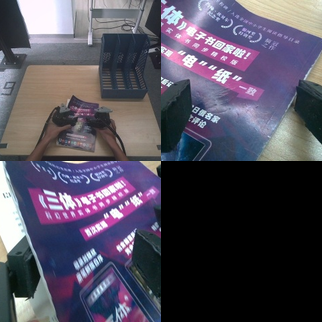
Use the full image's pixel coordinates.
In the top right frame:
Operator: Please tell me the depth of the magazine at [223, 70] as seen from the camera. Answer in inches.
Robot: That's 4.5 in.
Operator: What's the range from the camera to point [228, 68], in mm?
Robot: Its depth is about 116 mm.
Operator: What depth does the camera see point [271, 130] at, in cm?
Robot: The depth is 9.2 cm.
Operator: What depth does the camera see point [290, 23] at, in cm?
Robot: Approximately 15.3 cm.
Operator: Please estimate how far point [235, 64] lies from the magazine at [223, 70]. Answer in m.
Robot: Looks like 0.011 m.
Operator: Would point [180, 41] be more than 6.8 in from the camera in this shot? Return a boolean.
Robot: false
